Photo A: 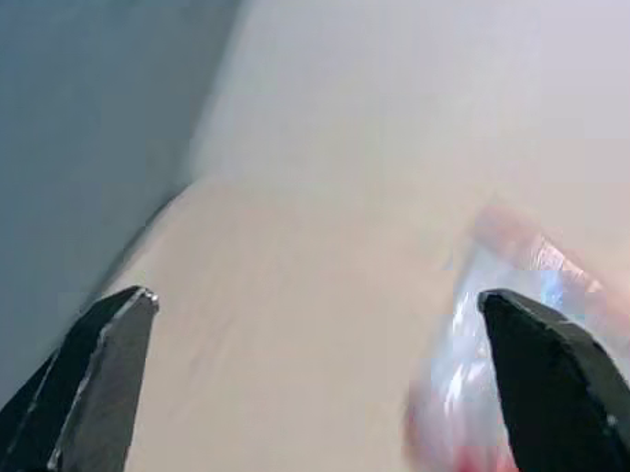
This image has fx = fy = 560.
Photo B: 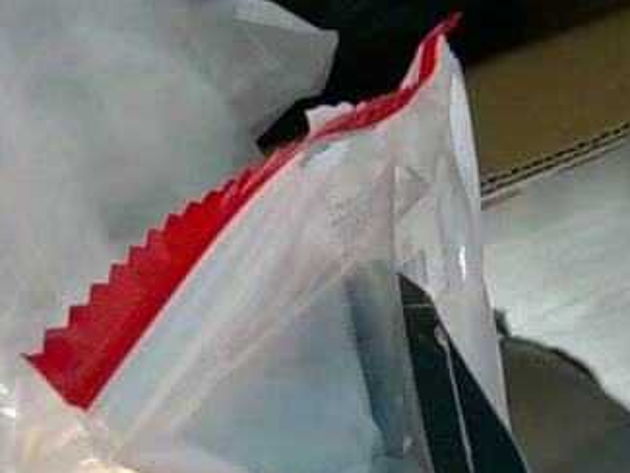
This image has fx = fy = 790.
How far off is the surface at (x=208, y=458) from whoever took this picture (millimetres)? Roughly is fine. 64
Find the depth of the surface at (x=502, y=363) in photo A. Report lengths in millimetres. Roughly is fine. 103
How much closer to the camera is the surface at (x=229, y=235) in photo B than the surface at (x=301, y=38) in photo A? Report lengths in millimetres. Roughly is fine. 850
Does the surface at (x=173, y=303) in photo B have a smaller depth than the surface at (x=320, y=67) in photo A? yes
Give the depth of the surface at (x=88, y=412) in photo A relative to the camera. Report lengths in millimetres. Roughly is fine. 72
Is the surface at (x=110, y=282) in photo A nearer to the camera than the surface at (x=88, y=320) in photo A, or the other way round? surface at (x=88, y=320) in photo A
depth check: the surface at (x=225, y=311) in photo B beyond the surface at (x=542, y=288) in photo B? no
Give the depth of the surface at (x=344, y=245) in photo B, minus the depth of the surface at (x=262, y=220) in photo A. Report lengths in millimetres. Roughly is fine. -921
